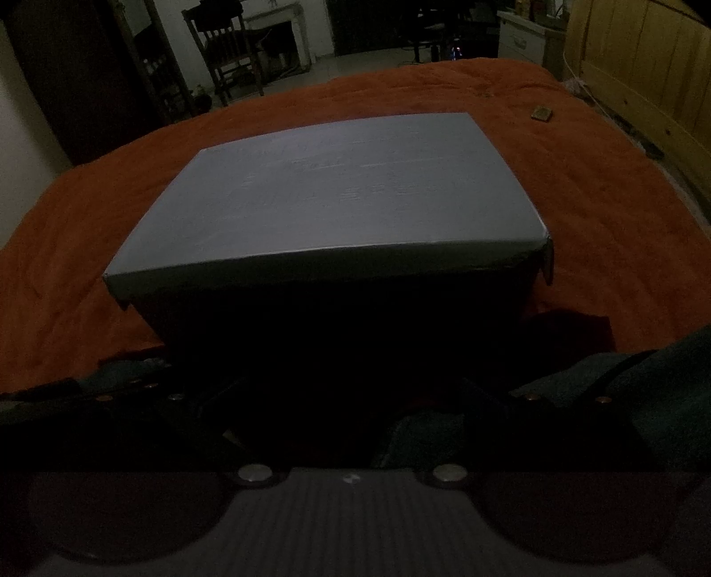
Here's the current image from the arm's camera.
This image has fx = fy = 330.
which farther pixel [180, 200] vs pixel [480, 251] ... Pixel [180, 200].
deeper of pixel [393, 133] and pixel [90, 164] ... Pixel [90, 164].
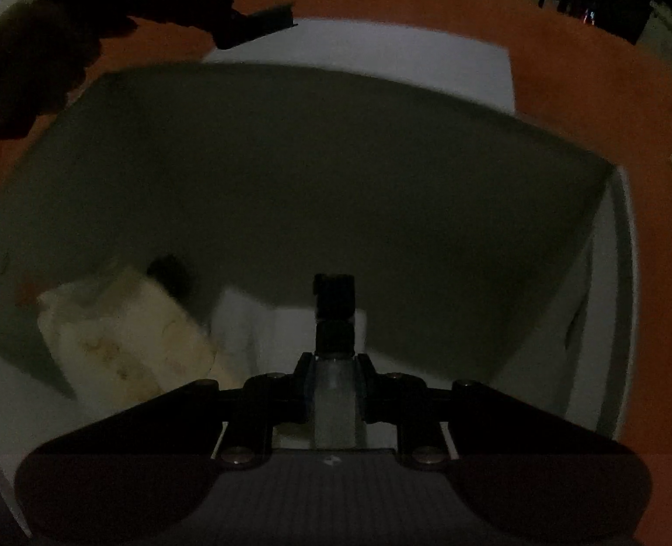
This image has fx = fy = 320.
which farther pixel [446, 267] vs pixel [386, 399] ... Pixel [446, 267].
